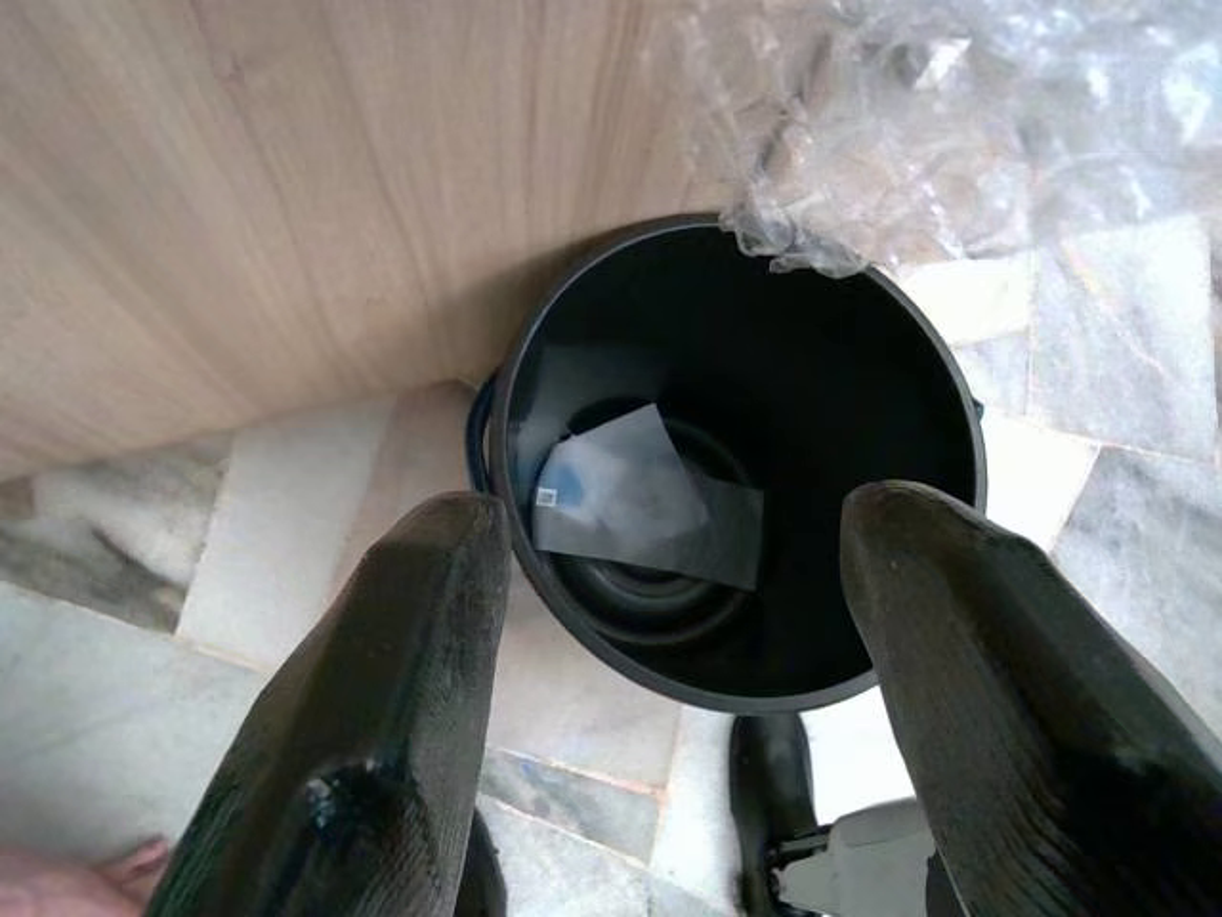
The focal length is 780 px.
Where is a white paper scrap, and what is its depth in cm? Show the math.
Pixel: (642, 501)
Opposite edges: (543, 467), (762, 509)
Size in pixels = √((762 − 543)² + (509 − 467)²) = 223 px
True size ≈ 20.1 cm
Distance = focal length × true size / size in pixels = 780 × 20.1 / 223 = 70.3 cm
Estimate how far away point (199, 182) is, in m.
0.318
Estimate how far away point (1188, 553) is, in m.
0.792
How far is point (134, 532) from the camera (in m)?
0.652
